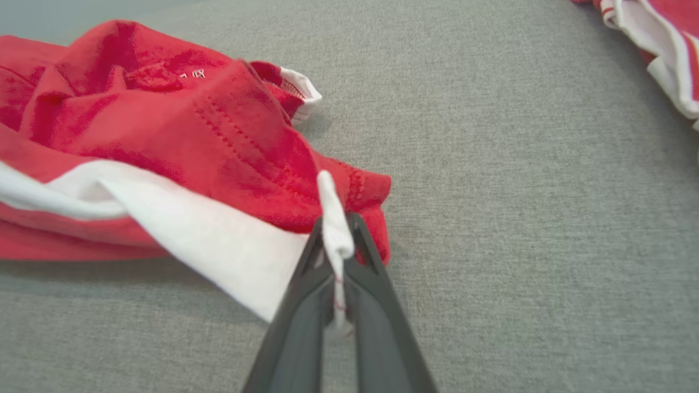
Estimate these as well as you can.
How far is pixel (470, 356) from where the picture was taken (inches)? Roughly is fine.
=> 5 inches
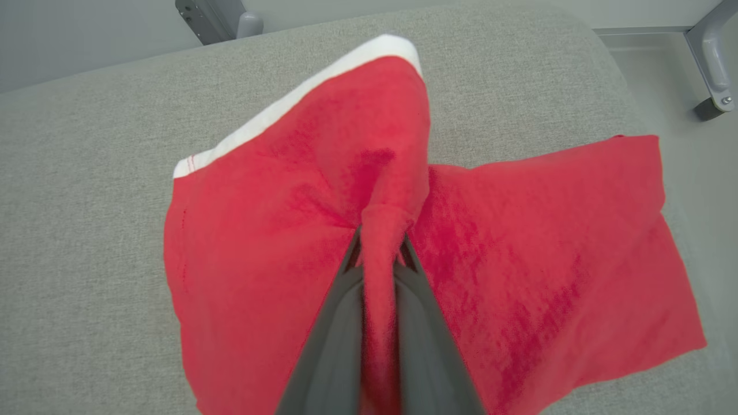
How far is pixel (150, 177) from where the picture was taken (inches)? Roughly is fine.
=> 8 inches
